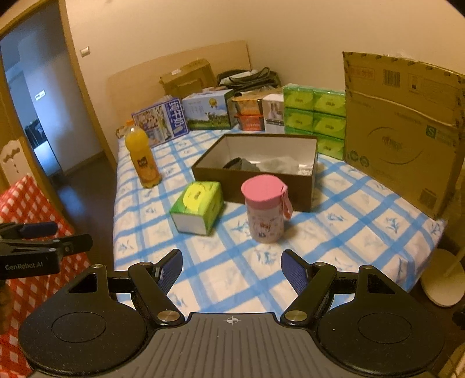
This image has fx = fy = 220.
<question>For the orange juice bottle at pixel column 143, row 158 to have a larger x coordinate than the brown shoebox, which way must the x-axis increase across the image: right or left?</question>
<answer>left</answer>
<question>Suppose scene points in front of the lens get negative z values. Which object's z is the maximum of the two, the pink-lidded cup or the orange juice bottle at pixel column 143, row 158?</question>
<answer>the pink-lidded cup</answer>
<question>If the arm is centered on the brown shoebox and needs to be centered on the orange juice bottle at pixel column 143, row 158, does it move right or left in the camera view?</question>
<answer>left</answer>
